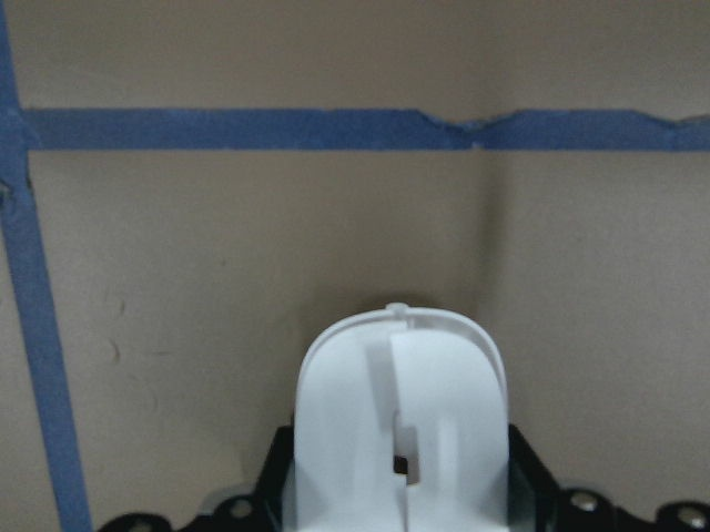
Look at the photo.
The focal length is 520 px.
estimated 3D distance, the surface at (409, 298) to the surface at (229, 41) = 0.08 m
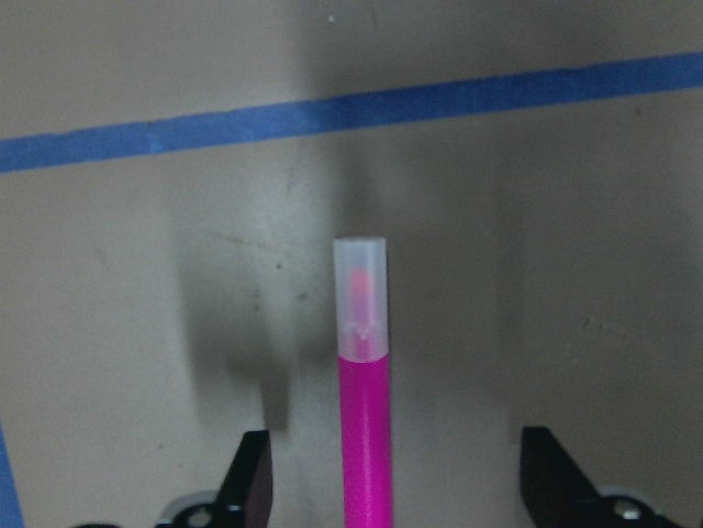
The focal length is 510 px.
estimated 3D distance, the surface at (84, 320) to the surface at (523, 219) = 0.14 m
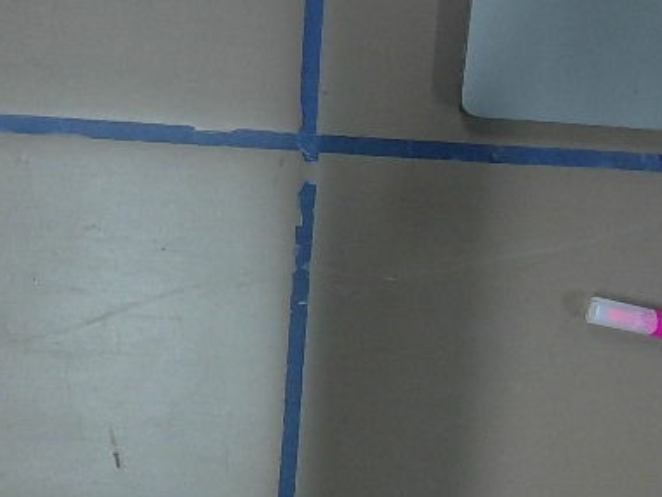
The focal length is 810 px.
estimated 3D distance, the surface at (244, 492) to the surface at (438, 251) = 0.19 m
